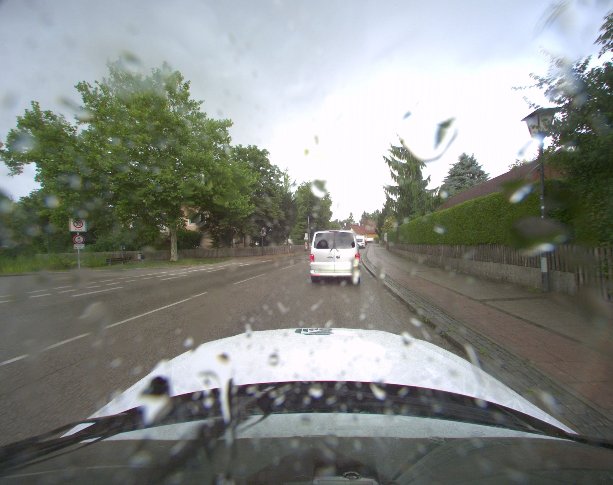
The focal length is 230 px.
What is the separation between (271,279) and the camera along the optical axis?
9.59 metres

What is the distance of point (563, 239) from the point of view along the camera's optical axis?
5366mm

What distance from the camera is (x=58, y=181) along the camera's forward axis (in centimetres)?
1220

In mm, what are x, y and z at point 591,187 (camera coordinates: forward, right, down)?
(4312, 5274, -989)

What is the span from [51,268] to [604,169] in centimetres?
2633

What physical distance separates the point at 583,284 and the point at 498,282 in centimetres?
201

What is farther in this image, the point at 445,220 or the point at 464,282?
the point at 445,220

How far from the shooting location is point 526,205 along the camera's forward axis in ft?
18.7

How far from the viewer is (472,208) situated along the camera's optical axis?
26.6 feet

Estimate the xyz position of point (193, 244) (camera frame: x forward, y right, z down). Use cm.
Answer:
(2453, -1251, 36)

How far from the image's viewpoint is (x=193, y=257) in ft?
76.8

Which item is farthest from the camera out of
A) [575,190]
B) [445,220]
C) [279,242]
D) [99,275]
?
[279,242]

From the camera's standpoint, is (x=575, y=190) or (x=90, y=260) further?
(x=90, y=260)

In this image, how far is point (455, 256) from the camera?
9529 millimetres

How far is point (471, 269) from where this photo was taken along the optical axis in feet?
27.2

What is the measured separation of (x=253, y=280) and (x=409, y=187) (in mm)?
14519

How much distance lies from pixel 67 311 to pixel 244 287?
4289 mm

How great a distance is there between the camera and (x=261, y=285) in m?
8.32

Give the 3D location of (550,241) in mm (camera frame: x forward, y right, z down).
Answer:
(5306, 5539, 11)

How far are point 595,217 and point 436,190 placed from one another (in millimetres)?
17112

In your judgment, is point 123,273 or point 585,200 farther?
point 123,273

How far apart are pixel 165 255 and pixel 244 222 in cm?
910

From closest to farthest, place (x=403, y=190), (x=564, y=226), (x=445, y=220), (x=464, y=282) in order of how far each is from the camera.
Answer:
(x=564, y=226), (x=464, y=282), (x=445, y=220), (x=403, y=190)
